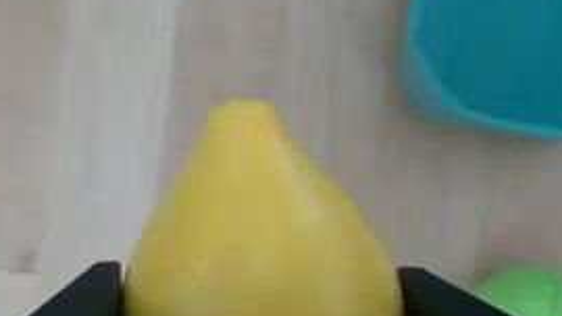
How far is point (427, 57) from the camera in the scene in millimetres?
302

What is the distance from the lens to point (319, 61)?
29.8 cm

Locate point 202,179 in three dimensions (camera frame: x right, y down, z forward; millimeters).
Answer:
(-11, 3, 96)

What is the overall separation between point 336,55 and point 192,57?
62 millimetres

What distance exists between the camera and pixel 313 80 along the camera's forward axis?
296 mm

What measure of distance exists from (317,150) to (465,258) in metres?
0.08

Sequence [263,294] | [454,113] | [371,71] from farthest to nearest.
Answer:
[371,71] > [454,113] > [263,294]

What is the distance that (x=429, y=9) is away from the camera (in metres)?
0.30

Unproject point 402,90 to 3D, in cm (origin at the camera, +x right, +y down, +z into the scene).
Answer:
(5.2, -2.9, 30.0)

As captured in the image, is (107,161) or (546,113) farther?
(546,113)

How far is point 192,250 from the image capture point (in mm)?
90

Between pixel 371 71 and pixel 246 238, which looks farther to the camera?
pixel 371 71

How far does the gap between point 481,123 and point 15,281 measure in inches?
7.59

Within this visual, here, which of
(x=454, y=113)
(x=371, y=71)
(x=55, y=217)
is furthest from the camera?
(x=371, y=71)

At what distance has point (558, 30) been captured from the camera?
0.31m

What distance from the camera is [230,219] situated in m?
0.09

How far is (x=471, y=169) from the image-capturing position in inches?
11.81

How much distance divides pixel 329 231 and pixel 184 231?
0.02 metres

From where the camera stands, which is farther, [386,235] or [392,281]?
[386,235]

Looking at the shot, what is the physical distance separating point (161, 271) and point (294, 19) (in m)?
0.22

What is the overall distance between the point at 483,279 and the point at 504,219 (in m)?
0.03

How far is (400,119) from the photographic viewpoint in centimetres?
29.9

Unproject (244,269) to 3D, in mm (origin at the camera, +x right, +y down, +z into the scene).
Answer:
(-5, 15, 88)
